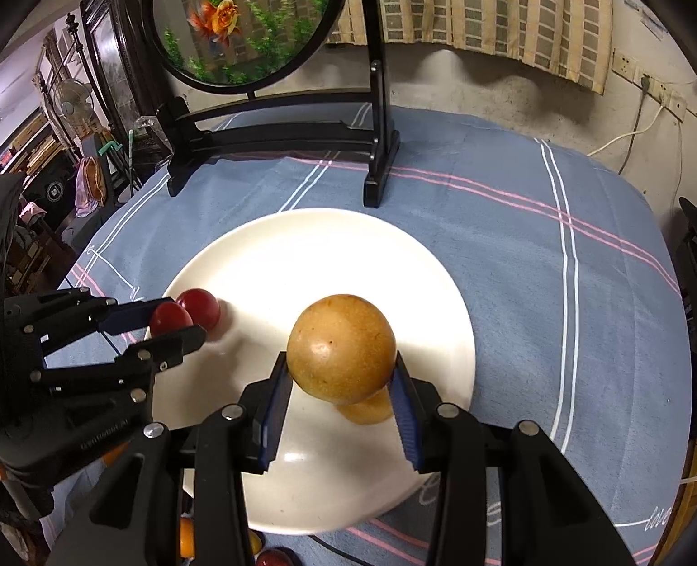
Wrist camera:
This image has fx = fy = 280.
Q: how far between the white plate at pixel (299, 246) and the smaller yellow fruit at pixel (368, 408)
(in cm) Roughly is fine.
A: It's about 16 cm.
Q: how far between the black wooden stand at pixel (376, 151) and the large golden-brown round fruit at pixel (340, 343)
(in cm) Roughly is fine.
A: It's about 24 cm.
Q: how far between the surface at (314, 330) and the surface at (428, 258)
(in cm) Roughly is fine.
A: It's about 13 cm.
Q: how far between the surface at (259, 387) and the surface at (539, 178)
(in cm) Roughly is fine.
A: It's about 36 cm.
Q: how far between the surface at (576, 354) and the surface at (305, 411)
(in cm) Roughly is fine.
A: It's about 21 cm.
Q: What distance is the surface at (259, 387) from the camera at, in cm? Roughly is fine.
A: Around 9 cm.
